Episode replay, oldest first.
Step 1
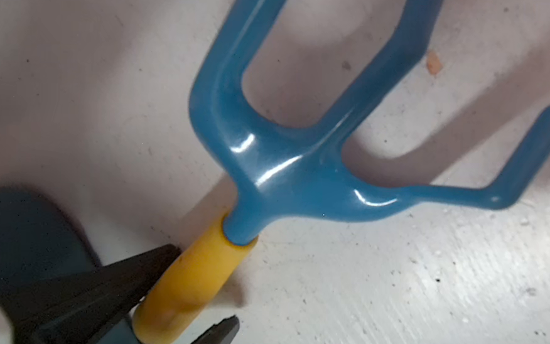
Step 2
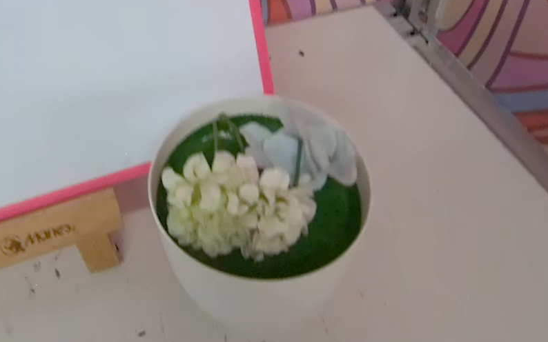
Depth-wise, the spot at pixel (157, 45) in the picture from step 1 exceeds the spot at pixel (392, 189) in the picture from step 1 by 40 mm.
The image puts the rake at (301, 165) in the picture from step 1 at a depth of 130 mm.
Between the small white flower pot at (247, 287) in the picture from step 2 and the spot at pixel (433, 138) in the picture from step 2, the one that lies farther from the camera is the spot at pixel (433, 138) in the picture from step 2.
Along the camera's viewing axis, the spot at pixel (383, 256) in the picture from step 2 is 299 mm out.
